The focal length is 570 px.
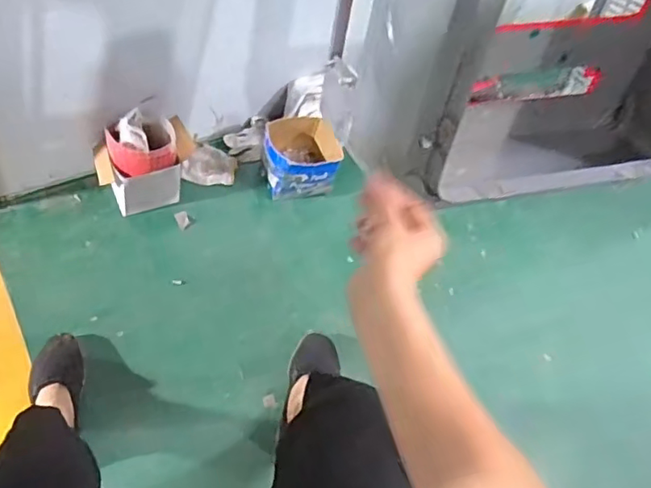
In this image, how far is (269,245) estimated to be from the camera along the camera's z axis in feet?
3.896

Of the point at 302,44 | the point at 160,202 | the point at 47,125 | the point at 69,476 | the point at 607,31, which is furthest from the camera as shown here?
the point at 302,44

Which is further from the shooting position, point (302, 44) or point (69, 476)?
point (302, 44)

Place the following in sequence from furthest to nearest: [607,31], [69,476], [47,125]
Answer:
[47,125]
[607,31]
[69,476]

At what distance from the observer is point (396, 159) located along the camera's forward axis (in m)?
0.605

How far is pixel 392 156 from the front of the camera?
0.608 m

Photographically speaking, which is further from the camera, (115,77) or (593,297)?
(593,297)

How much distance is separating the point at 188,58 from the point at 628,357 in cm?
110.3

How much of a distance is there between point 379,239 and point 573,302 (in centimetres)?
99.1

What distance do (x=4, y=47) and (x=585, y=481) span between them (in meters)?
1.435

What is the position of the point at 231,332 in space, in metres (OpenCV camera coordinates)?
(-0.175, 0.162, 1.027)

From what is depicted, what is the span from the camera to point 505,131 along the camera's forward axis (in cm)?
78.5

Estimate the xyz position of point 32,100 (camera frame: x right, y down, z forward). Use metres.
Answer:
(-0.525, -0.260, 0.956)

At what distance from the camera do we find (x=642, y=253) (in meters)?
1.406

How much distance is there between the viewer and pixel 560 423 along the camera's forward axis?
135.3 cm

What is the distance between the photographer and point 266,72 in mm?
1291

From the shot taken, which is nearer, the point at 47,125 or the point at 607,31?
the point at 607,31

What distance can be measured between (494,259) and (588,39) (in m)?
0.600

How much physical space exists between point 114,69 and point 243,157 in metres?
0.375

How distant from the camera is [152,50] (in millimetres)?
1052

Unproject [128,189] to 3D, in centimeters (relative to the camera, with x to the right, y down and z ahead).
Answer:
(-39.7, -11.0, 110.2)

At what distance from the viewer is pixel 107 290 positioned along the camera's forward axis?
1032 mm

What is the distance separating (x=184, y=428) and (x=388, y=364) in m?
0.599
